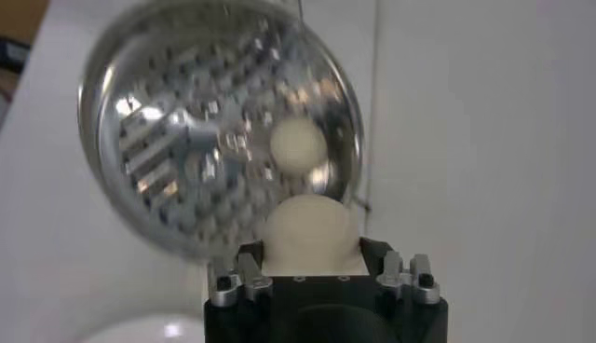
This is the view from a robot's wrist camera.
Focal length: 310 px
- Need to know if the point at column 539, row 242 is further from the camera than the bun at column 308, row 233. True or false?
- True.
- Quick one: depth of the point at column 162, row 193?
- Roughly 33.3 cm.
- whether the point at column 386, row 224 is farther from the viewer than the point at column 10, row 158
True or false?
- True.
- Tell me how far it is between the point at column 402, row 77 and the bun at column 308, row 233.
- About 53.6 cm, straight-line.
